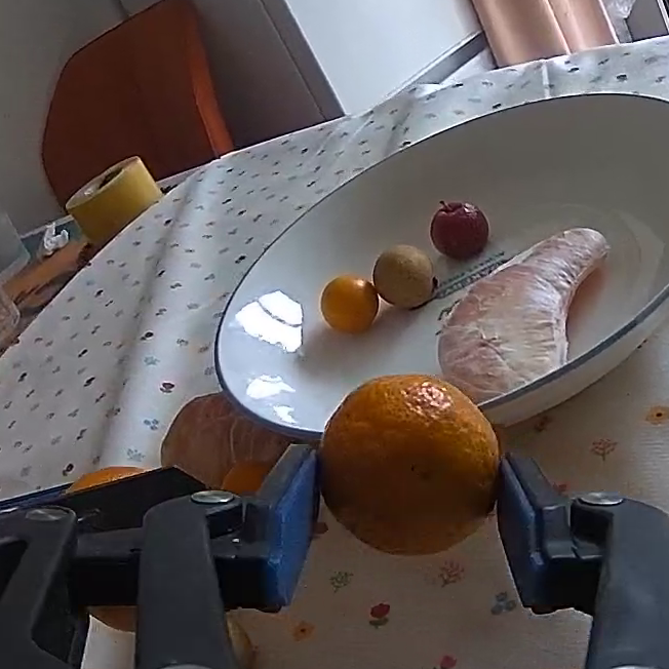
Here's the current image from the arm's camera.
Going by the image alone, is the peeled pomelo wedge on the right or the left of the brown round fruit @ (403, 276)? Right
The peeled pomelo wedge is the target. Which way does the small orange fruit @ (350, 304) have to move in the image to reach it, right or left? Right
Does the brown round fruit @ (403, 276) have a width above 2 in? Nope
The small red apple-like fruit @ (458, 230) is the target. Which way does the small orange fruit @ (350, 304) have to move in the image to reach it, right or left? Right
